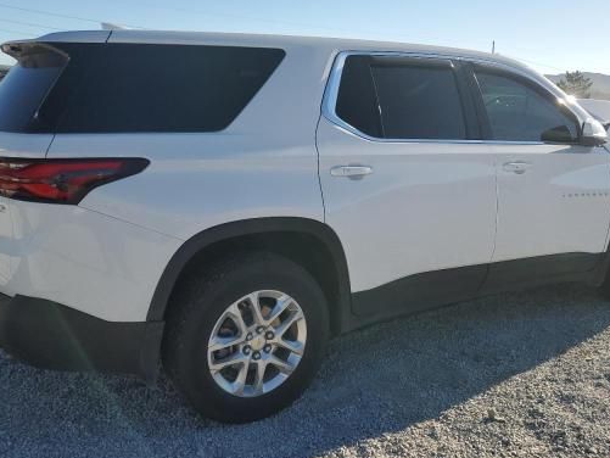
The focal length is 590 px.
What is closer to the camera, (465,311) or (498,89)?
(498,89)

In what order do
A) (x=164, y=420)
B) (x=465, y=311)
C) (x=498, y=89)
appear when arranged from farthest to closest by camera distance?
(x=465, y=311), (x=498, y=89), (x=164, y=420)

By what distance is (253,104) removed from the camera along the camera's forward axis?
2.75 meters

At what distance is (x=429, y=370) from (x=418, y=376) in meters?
0.11

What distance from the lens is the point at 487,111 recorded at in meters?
3.55

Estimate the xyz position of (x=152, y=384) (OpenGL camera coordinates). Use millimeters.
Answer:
(-681, -695, -2659)

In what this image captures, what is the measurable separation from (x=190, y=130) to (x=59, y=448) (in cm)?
154

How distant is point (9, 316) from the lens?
8.12 ft

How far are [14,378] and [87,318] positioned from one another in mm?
1138

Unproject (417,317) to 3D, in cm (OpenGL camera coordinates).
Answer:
(81, -64, -425)

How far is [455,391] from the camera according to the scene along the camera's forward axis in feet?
10.4

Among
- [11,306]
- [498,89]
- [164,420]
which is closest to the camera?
[11,306]

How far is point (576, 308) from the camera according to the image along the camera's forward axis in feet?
14.5

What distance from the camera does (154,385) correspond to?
106 inches

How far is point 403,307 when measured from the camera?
328cm

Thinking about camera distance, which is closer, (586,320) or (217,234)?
(217,234)

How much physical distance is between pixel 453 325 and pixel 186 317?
216 cm

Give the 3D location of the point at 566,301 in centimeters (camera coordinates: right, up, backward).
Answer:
(206, -57, -458)

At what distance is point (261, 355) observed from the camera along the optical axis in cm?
284

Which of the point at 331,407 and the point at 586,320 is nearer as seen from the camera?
the point at 331,407

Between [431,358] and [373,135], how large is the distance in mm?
1448

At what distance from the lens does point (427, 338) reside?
3.88 meters

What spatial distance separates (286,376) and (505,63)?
2.37 meters
